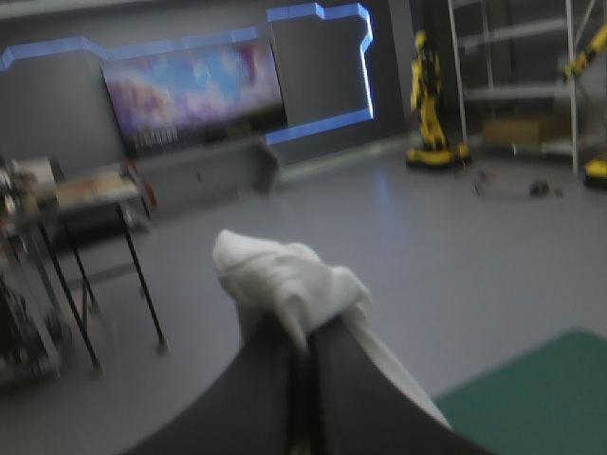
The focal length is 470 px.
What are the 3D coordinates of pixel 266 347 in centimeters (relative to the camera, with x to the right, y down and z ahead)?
(-0.6, 2.7, 8.9)

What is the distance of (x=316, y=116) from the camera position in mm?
4113

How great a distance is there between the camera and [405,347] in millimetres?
1799

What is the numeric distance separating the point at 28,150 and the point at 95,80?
0.714 metres

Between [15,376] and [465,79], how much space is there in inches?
151.69

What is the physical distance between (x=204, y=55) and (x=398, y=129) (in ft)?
6.201

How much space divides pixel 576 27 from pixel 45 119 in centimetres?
374.9

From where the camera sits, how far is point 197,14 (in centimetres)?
357.4

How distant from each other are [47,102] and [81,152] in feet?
1.346

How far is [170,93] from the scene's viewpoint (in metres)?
3.605

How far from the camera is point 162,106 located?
11.874 feet

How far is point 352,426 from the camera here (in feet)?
0.212

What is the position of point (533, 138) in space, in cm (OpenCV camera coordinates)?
(167.8, -47.1, 339.7)

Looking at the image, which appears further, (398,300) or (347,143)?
(347,143)

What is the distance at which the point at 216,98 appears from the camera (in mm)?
3691

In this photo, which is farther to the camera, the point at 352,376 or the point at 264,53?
the point at 264,53

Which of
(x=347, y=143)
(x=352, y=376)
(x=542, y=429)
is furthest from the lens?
(x=347, y=143)

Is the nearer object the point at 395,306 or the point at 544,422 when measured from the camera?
the point at 544,422

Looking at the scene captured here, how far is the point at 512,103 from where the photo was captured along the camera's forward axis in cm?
380.1

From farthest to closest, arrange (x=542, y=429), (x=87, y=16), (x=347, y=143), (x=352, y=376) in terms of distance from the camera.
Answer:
(x=347, y=143), (x=87, y=16), (x=542, y=429), (x=352, y=376)

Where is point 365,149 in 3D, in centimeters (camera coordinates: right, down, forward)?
(61.4, -51.2, 435.6)

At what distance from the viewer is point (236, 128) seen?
3799 millimetres

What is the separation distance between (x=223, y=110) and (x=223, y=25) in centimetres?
64.5
